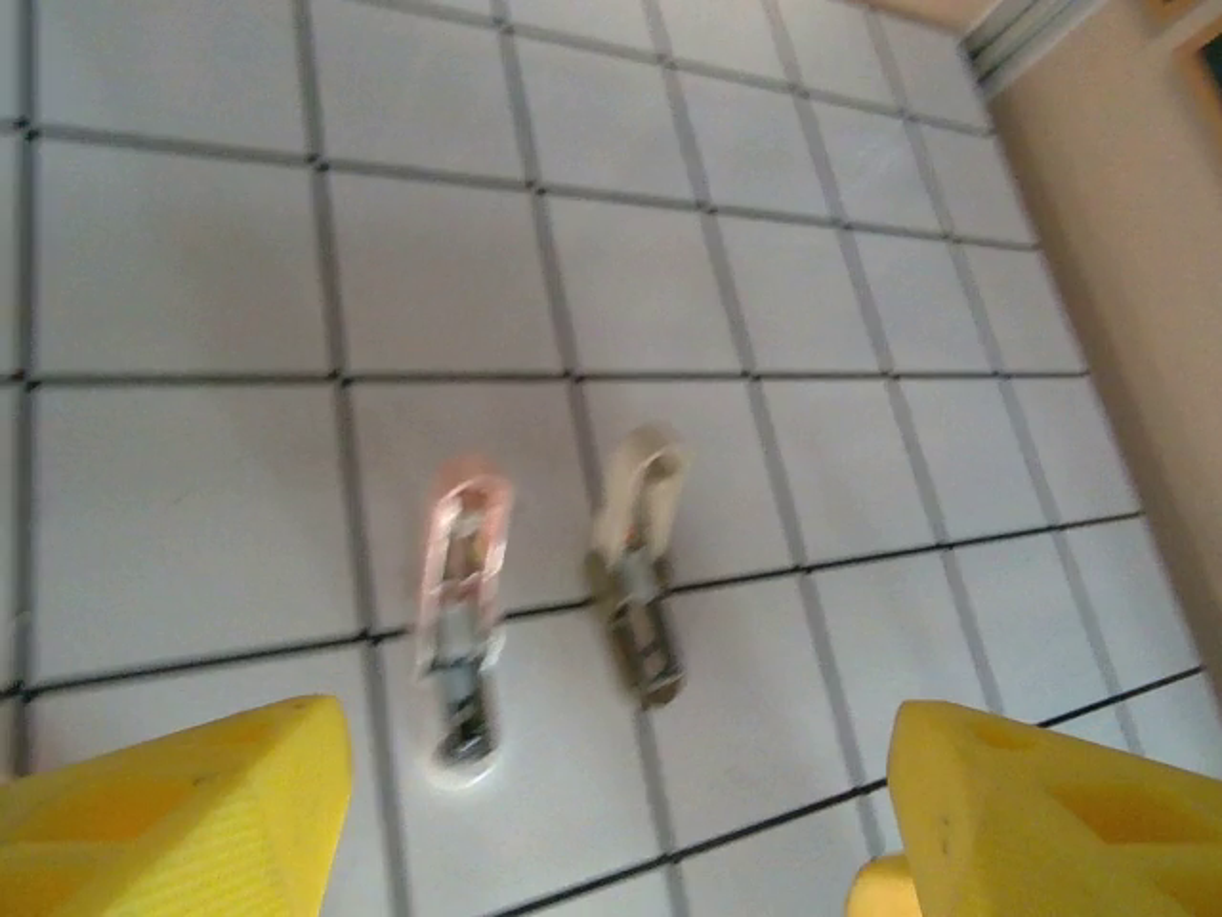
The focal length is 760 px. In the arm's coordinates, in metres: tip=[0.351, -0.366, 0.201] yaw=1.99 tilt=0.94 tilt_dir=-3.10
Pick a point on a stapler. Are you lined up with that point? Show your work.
Stapler: at (464, 621)
Where the gripper would land, going straight down: (357, 758)
Offset right in the picture ≈ 0.026 m
Offset up in the picture ≈ 0.044 m
Picture right, in the arm's axes = (cos(yaw), sin(yaw)) = (cos(1.99), sin(1.99)) = (-0.407, 0.913)
Picture up, in the arm's axes = (-sin(yaw), cos(yaw)) = (-0.913, -0.407)
Move = offset right · picture right + offset up · picture up = 0.026 · (-0.407, 0.913) + 0.044 · (-0.913, -0.407) = (-0.051, 0.006) m
Target = tip + move = (0.351, -0.366) + (-0.051, 0.006) = (0.300, -0.360) m
Length of the move = √((-0.051)² + 0.006²) = 0.051 m
Lined up (within 0.02 m)? 0.051 ≥ 0.02, so no
